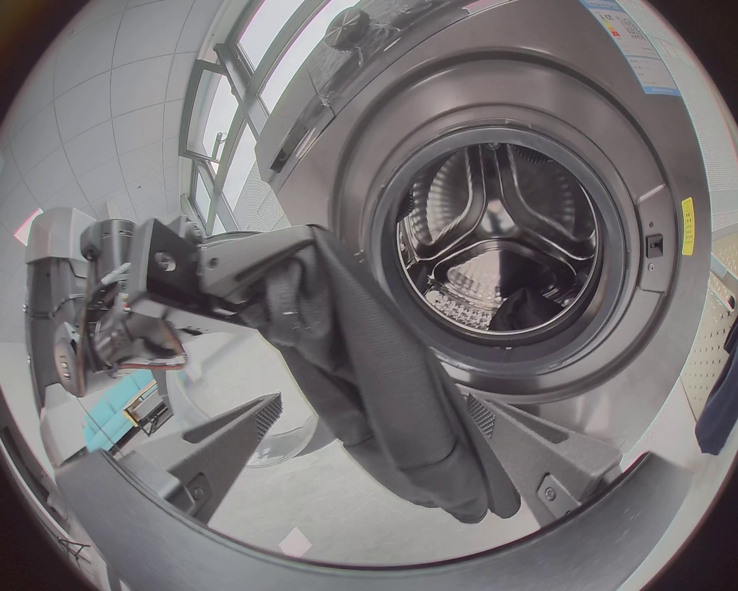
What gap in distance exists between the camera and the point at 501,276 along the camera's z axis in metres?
0.474

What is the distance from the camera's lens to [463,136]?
14.5 cm

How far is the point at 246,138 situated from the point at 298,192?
6.010 feet

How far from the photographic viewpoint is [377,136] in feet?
0.626

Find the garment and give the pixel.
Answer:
(369, 369)

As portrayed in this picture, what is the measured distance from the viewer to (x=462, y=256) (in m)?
0.501

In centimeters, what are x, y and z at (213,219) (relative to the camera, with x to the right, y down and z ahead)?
(-241.5, -117.6, 248.1)

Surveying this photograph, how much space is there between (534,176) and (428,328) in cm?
39.3

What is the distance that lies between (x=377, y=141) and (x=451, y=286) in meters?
0.457

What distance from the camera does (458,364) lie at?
0.990ft

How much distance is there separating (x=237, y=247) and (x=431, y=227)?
1.664 feet

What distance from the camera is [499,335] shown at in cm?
30.7

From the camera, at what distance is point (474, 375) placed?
293mm

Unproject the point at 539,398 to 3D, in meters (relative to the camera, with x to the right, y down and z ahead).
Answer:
(0.261, 0.159, 0.229)

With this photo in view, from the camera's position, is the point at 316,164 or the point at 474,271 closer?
the point at 316,164

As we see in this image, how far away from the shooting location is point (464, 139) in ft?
0.476

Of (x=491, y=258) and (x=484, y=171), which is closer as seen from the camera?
(x=484, y=171)

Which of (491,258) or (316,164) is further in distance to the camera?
(491,258)
